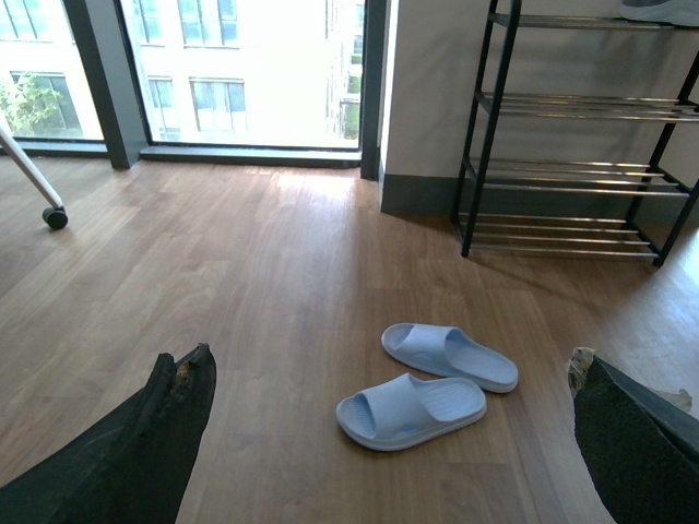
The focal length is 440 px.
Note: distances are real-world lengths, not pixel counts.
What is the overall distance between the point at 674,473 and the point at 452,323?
0.82 m

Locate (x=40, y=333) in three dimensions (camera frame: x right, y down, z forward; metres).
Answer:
(-0.602, 0.127, 0.844)

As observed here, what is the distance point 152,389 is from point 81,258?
1.19 metres

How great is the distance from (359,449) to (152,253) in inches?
29.53

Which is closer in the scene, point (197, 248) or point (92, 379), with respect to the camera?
point (92, 379)

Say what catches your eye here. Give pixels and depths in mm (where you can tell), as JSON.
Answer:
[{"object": "grey skirting wall", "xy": [421, 191]}, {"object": "black caster", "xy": [55, 218], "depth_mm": 1202}]

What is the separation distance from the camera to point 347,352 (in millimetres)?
808

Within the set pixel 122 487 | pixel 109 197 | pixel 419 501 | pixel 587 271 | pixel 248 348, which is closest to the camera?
pixel 122 487

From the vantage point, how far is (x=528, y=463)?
632 millimetres

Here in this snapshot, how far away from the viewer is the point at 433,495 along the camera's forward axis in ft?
1.95

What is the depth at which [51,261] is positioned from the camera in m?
1.07

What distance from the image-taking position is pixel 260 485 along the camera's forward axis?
602 mm

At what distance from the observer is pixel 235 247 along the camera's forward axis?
1.13 metres

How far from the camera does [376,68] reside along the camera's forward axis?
53.83 inches

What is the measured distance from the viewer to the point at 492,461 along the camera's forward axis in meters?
0.64

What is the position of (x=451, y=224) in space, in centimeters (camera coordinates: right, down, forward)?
(29.2, -12.5, 123.9)

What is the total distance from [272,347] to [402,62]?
78.3 centimetres

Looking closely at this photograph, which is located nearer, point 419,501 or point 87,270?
point 419,501
